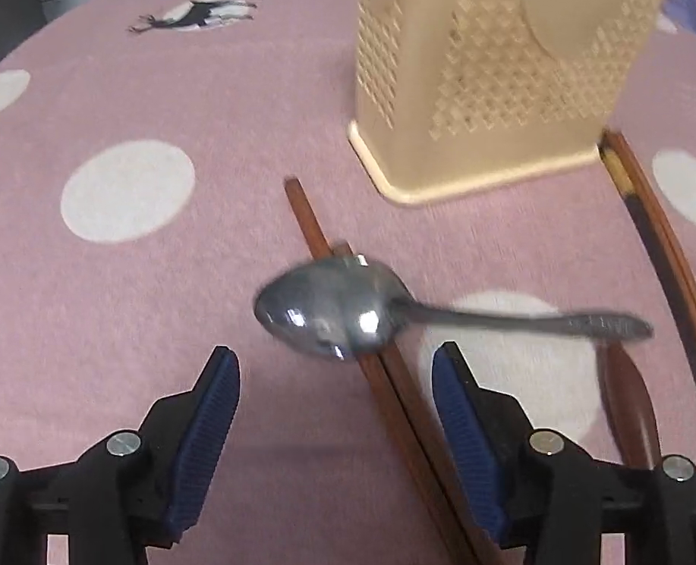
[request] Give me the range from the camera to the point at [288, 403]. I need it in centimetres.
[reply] 15.1 centimetres
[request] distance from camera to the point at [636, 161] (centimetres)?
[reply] 22.2 centimetres
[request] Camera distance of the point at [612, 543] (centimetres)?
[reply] 12.2 centimetres
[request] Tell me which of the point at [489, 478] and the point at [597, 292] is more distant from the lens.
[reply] the point at [597, 292]
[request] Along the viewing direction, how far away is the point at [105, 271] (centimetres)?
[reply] 17.7 centimetres
